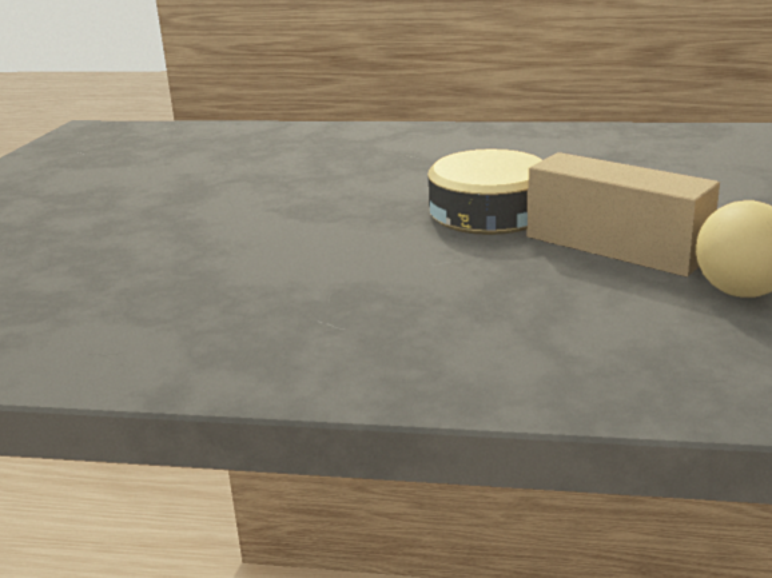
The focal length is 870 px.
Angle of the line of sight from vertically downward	64°
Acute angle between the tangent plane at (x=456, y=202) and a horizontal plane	90°
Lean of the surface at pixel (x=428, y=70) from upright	0°
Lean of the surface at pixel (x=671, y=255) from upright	0°
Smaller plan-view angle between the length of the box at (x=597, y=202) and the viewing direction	48°
